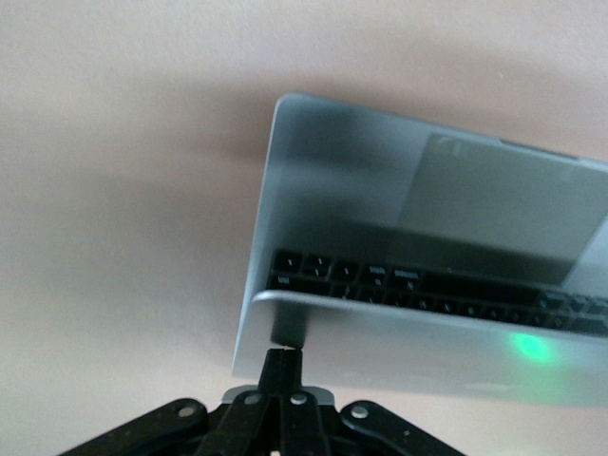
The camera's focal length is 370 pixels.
Input: From the camera's point of view, is pixel [297, 17] or pixel [448, 256] farther away?
Output: Pixel [448, 256]
Input: Not the pixel distance, the real one: how far is pixel [580, 122] from pixel [332, 241] (cm)?
Output: 15.8 cm
Input: What's the range from the camera to pixel [291, 78] (cm)?
Output: 18.9 cm
Input: How much distance separates the camera from pixel [580, 122] (cm)?
Output: 20.9 cm
Input: Any idea how far pixel [448, 256] is from pixel [204, 231] (cm)?
Output: 15.8 cm
Input: how far between pixel [241, 136] and pixel [291, 78]
(in cm)
Output: 4.0 cm
Input: how far away is pixel [204, 231] from the camera in this shot
(in cm)
Output: 22.8 cm
Input: How far does pixel [241, 136] lie from the point of view of this shot (cm)?
Output: 20.2 cm
